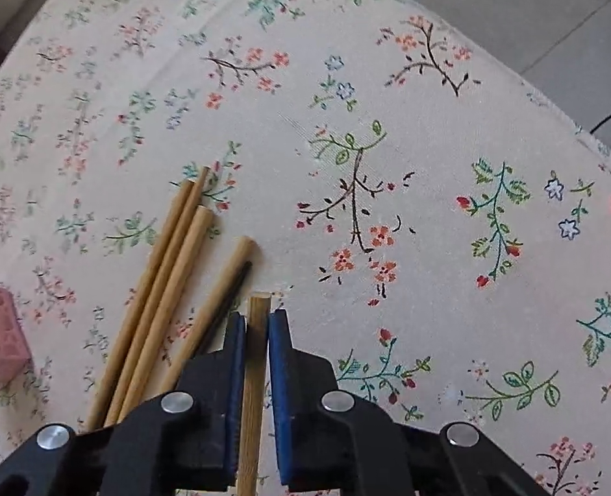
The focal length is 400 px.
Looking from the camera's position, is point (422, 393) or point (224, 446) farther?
point (422, 393)

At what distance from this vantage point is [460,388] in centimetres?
15.4

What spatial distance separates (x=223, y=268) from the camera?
0.20 meters

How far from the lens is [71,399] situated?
0.737 feet

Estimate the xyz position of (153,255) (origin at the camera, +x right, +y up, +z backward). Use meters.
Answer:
(-0.082, -0.005, -0.207)

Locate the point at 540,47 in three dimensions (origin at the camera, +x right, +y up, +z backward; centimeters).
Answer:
(31.0, 24.7, -40.0)

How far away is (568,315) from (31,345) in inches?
13.33

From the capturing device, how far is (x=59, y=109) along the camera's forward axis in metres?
0.27

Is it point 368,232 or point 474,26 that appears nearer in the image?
point 368,232

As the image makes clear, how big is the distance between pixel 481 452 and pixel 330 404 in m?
0.03

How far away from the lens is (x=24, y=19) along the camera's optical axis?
0.77 m

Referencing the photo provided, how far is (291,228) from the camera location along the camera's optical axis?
0.622 feet

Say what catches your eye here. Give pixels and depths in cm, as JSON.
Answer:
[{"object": "loose chopsticks", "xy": [158, 292], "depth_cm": 20.4}, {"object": "tabletop", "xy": [491, 110], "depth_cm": 16.5}]

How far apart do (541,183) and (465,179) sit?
0.04 metres

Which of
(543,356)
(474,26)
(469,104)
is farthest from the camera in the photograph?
(474,26)

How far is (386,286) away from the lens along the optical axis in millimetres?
171

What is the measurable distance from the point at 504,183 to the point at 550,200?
0.02 meters

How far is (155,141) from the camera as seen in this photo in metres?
0.23
